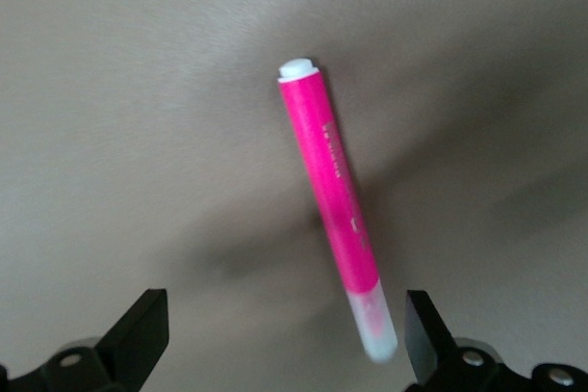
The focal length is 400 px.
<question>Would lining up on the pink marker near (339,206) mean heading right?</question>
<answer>yes</answer>
